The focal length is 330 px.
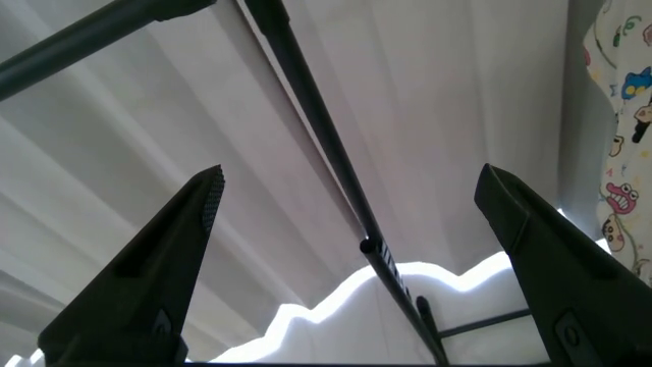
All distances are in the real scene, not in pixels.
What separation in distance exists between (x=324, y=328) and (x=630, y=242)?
2.905ft

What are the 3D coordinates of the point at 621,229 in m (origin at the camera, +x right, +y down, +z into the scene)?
(0.446, 0.067, 0.493)

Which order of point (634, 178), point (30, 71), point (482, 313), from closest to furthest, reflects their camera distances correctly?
1. point (30, 71)
2. point (634, 178)
3. point (482, 313)

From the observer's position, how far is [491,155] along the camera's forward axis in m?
0.81

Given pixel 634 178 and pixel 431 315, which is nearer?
pixel 634 178

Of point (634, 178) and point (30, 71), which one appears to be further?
point (634, 178)

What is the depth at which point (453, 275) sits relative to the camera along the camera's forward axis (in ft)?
3.60

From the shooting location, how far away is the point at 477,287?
1053mm

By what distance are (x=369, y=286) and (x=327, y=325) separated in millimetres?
194

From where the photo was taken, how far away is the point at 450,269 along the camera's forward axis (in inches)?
43.37

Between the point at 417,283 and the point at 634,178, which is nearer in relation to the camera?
the point at 634,178

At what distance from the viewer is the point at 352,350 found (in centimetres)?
106.8

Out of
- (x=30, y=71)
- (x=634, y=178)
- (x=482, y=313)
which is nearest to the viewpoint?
(x=30, y=71)

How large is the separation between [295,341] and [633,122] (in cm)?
107.0

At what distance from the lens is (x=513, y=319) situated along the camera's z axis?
97.1 cm

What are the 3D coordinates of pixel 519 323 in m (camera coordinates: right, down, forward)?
(0.570, 0.405, 0.963)

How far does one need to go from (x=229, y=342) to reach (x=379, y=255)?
0.97 meters

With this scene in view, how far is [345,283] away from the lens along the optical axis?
46.78 inches

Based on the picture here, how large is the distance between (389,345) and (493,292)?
365 millimetres

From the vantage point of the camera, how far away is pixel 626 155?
42.7cm

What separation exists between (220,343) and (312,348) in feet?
1.18

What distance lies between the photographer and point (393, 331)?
1.06 metres

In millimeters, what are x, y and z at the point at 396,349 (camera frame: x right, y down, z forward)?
(227, 511, 1030)
